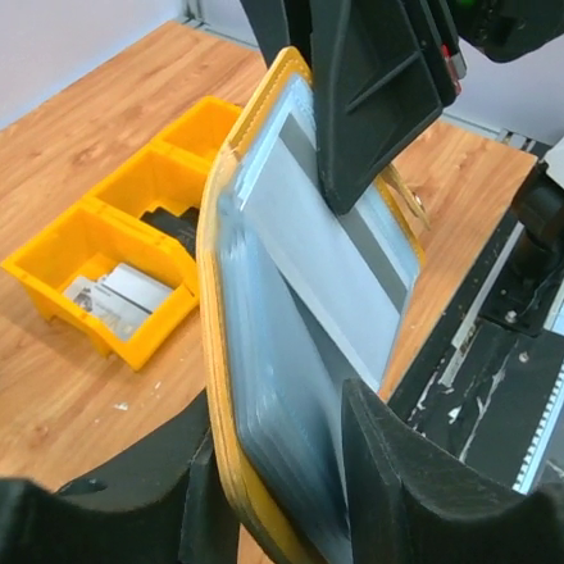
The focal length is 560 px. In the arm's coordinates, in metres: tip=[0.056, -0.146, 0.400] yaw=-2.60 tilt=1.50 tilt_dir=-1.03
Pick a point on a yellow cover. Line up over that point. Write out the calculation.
Yellow cover: pixel (289, 547)
Going straight down, the gripper lands at: (294, 382)
Gap right in the picture ≈ 0.000 m
Gap up in the picture ≈ -0.046 m
Picture right, in the arm's axes = (cos(yaw), sin(yaw)) = (cos(-2.60), sin(-2.60)) = (-0.857, -0.516)
Picture up, in the arm's axes = (-sin(yaw), cos(yaw)) = (0.516, -0.857)
Move = gap right * picture right + gap up * picture up = 0.000 * (-0.857, -0.516) + (-0.046) * (0.516, -0.857) = (-0.024, 0.039) m
New position = tip + move = (0.056, -0.146) + (-0.024, 0.039) = (0.032, -0.107) m
Length of the move = sqrt((-0.024)^2 + 0.039^2) = 0.046 m
Lined up already (within 0.02 m)? 0.046 >= 0.02, so no
